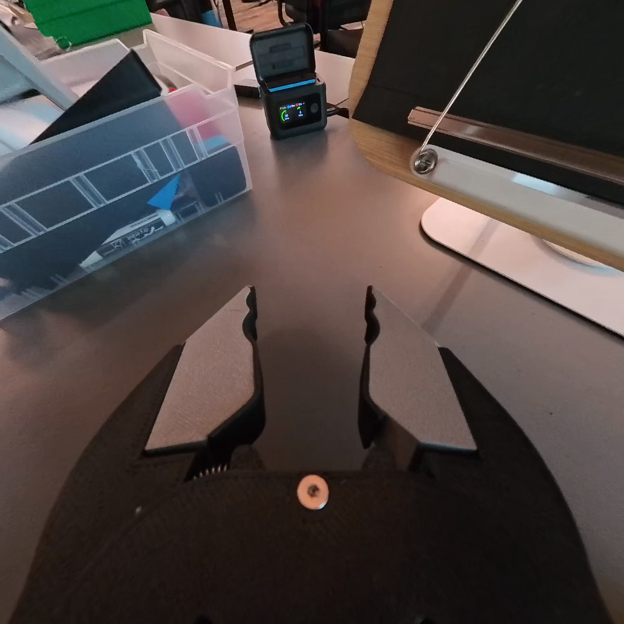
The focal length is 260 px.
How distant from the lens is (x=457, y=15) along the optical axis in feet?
0.405

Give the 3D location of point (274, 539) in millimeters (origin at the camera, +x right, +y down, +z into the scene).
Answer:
(-6, 38, 44)

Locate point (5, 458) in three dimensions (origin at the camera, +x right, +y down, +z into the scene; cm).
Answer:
(-19.3, 9.2, 16.5)

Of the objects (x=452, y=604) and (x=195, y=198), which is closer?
(x=452, y=604)

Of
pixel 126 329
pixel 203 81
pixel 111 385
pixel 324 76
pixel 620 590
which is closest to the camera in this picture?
pixel 620 590

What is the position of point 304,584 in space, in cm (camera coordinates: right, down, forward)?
(-0.1, 4.1, 3.9)

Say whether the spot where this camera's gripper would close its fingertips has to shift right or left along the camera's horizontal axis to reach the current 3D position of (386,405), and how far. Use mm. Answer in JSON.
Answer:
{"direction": "right", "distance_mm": 21}

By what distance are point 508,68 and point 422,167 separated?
49mm

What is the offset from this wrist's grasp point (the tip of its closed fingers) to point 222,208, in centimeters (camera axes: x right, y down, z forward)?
(-9.6, -9.8, 13.0)

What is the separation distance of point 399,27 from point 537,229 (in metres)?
0.129

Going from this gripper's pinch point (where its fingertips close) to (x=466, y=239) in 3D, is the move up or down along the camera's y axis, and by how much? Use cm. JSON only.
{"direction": "up", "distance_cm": 4.7}

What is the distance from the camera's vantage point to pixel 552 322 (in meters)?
0.179

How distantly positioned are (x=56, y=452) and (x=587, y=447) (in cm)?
30.9

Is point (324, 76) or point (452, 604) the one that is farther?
point (324, 76)

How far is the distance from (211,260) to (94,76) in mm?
272

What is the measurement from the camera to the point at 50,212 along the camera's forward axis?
19.8 cm

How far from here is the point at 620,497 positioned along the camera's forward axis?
5.06 inches

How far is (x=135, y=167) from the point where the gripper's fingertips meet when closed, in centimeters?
18.9

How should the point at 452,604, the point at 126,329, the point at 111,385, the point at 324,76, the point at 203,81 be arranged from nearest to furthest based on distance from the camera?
the point at 452,604 → the point at 111,385 → the point at 126,329 → the point at 203,81 → the point at 324,76

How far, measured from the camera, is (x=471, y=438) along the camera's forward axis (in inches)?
2.50

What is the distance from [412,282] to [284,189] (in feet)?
0.582

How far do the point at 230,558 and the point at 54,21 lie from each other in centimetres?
119.8

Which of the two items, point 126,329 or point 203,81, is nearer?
point 126,329

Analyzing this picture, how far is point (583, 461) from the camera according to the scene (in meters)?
0.137

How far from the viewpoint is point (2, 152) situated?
0.208 m

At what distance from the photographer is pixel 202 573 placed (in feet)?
0.132

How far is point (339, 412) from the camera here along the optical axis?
0.531 feet
